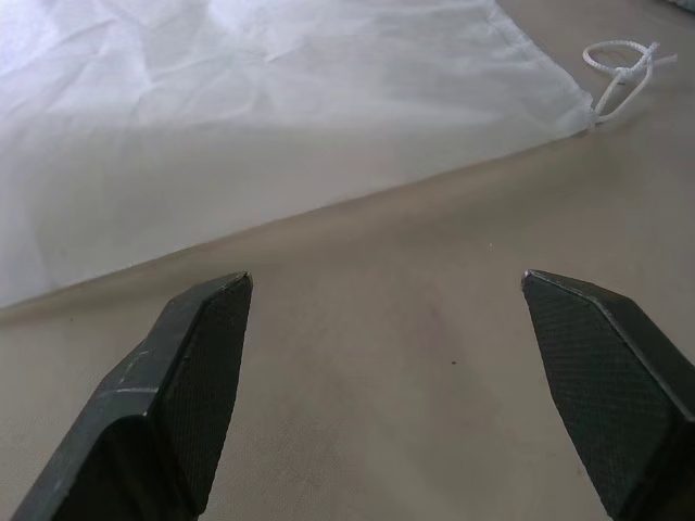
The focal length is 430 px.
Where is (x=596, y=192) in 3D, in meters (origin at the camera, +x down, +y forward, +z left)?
(-0.026, 0.163, -0.096)

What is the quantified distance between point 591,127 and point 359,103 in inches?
3.95

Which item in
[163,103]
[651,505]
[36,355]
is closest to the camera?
[651,505]

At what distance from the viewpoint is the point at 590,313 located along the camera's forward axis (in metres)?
0.07

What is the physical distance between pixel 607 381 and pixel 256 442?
0.08 m

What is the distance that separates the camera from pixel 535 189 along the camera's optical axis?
161mm

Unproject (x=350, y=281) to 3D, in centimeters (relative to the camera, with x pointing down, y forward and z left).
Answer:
(0.7, 13.5, -0.1)

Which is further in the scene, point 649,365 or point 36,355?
point 36,355

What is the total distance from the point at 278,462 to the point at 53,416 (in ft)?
0.19

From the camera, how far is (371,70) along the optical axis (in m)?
0.19

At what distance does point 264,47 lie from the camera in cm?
18.7

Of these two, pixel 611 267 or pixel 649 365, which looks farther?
pixel 611 267

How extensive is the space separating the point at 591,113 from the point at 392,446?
16.7cm

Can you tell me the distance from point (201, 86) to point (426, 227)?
0.10 metres

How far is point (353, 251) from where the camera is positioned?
0.463 feet

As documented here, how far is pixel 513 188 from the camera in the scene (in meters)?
0.16

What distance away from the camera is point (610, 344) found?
0.07 metres

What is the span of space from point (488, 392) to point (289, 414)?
5.5cm

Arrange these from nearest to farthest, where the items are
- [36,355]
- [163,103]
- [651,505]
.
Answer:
[651,505] → [36,355] → [163,103]

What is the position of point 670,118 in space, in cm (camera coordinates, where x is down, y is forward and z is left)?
(-6.4, 19.0, -14.6)

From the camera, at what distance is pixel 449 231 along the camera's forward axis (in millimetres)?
148

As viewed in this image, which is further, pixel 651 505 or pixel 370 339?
pixel 370 339

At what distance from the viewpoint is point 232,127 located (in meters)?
0.16
